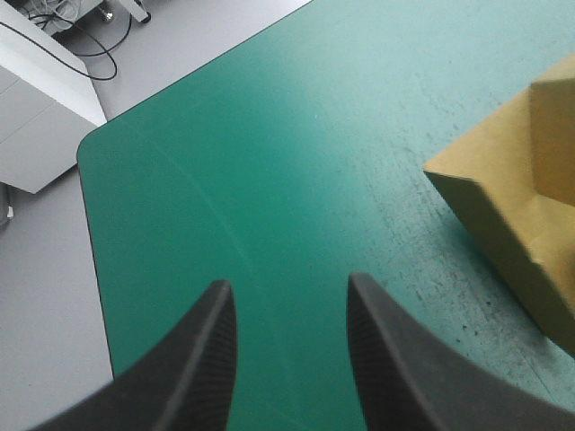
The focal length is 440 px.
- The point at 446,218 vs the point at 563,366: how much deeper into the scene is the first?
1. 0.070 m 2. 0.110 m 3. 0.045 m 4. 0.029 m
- 1
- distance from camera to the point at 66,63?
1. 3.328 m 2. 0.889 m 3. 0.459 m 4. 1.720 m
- 4
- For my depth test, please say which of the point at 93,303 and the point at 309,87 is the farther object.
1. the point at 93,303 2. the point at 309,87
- 1
